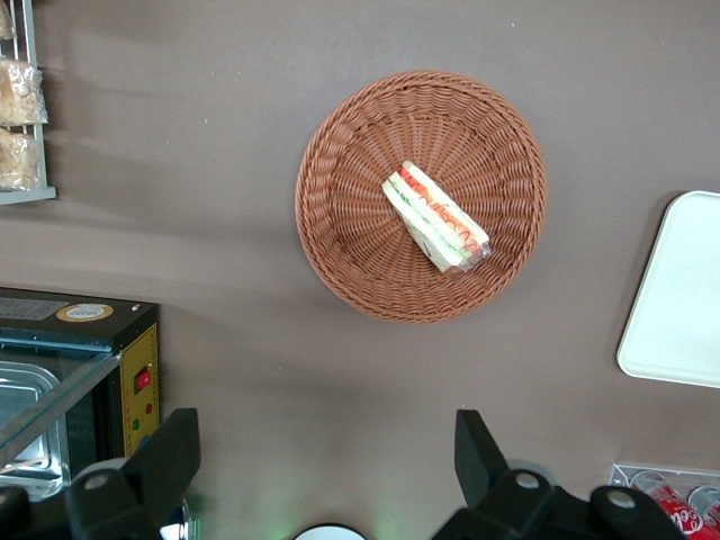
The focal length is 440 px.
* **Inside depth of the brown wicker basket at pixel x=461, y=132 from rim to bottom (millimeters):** 43
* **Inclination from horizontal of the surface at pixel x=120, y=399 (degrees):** 83
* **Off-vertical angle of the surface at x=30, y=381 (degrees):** 89
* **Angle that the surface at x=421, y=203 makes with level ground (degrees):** 47
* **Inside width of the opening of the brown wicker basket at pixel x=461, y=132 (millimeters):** 273
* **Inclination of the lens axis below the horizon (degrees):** 74
